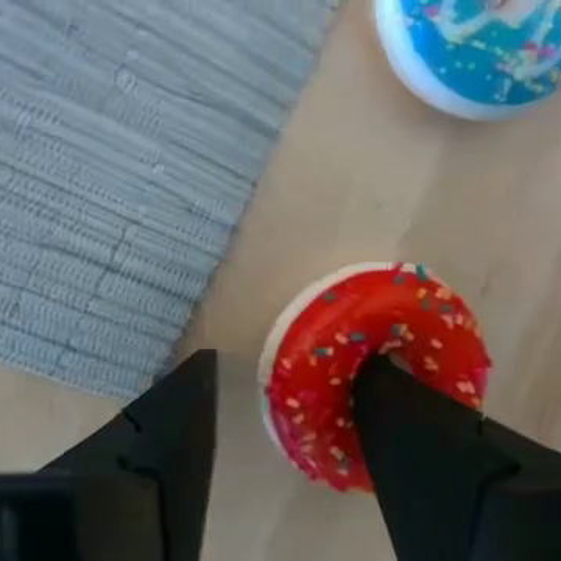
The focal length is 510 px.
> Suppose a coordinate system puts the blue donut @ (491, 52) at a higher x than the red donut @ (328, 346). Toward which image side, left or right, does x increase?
right
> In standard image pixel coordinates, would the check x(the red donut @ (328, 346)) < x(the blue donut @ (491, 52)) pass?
yes
